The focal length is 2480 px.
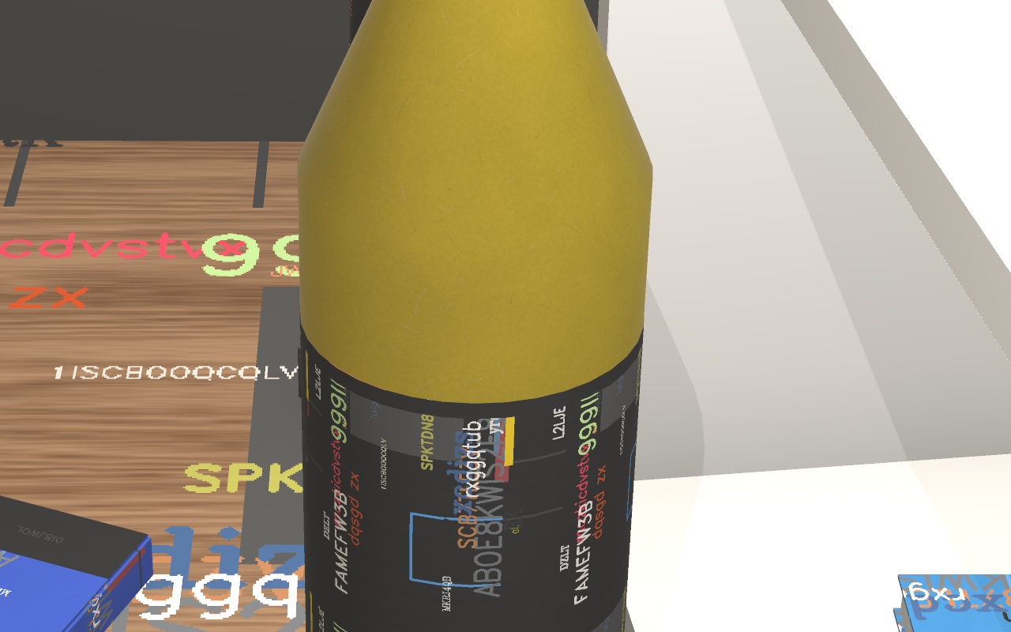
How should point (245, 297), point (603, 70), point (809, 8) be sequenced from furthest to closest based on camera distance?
point (245, 297) → point (603, 70) → point (809, 8)

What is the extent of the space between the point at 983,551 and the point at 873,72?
30.6 cm

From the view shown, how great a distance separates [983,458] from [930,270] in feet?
0.23

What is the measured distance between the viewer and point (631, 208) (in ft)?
1.68

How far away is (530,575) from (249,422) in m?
0.25

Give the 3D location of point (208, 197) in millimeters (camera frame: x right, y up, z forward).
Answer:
(-108, 43, 906)

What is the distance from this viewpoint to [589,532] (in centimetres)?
54.6

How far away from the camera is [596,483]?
1.773ft

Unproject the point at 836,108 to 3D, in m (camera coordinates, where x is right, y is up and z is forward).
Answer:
(0.091, 0.057, 0.680)

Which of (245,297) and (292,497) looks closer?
(292,497)

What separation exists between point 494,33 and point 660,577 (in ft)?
0.80

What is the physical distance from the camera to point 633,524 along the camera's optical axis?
0.71 meters

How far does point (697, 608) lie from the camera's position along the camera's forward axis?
26.83 inches

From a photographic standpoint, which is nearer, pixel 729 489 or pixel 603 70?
pixel 603 70

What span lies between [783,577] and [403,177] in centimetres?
24.2

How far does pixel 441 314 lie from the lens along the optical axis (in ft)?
1.66

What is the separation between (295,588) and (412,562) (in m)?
0.17

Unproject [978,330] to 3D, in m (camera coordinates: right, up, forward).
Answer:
(0.138, -0.004, 0.726)

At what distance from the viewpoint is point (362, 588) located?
1.802 feet

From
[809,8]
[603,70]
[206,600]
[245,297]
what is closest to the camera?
[809,8]

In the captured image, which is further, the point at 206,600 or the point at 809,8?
the point at 206,600

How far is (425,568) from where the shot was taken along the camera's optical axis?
1.766 feet

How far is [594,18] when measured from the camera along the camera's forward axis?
112.0cm
